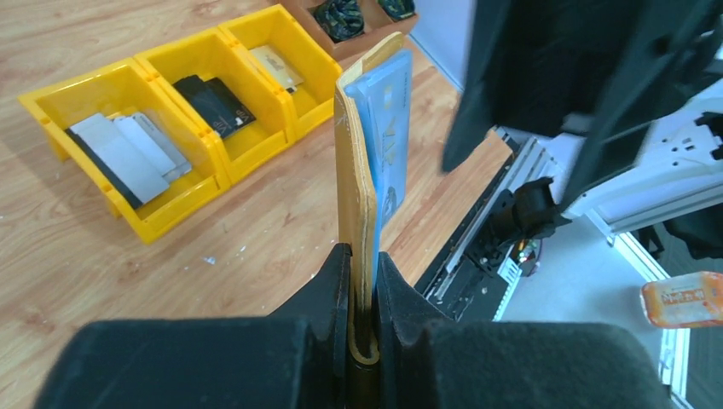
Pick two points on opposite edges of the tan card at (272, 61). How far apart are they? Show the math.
Actual size ~ 8.8 cm
Edges: (258, 47), (296, 86)
Size in pixels = sqrt((296 - 258)**2 + (86 - 47)**2) = 54 px
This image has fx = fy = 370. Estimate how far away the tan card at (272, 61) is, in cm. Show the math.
Distance from the camera = focal length * actual size / size in pixels = 370 * 8.8 / 54 = 60.3 cm
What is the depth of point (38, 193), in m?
0.398
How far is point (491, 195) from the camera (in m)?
0.732
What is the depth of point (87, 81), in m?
0.393
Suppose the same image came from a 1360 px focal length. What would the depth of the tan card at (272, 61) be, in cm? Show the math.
Distance from the camera = focal length * actual size / size in pixels = 1360 * 8.8 / 54 = 221.6 cm
